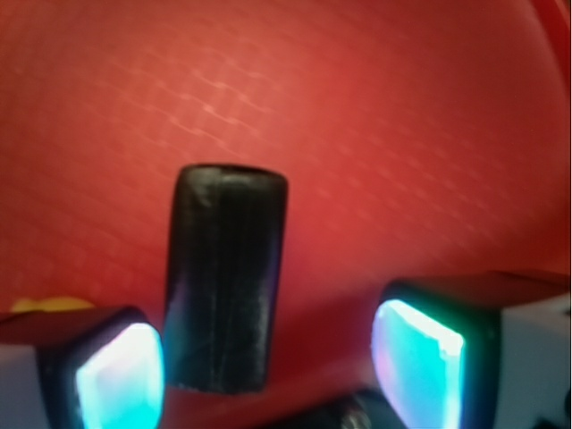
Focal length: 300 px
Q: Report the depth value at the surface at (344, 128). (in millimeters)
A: 107 millimeters.
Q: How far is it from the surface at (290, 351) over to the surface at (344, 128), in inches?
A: 3.3 inches.
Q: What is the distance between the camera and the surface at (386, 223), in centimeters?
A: 11.0 centimeters.
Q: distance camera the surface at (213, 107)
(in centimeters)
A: 10.3 centimeters.
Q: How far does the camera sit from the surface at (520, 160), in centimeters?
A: 11.4 centimeters.
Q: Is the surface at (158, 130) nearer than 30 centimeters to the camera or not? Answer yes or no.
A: Yes.
